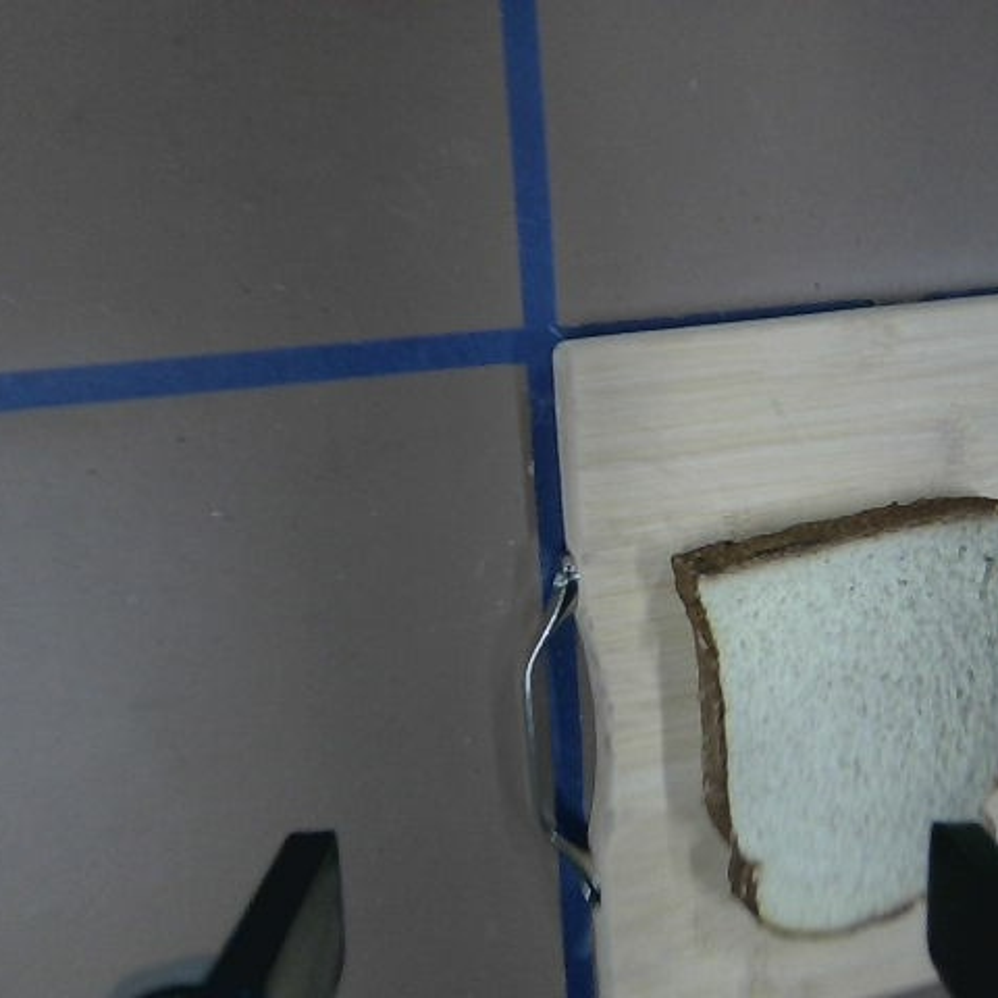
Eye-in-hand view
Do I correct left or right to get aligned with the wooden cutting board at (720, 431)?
It's right for the wooden cutting board.
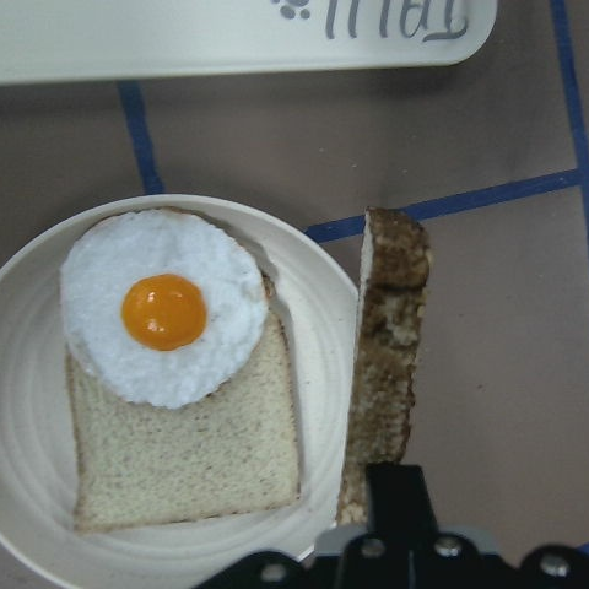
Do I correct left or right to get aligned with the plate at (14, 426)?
It's left for the plate at (14, 426).
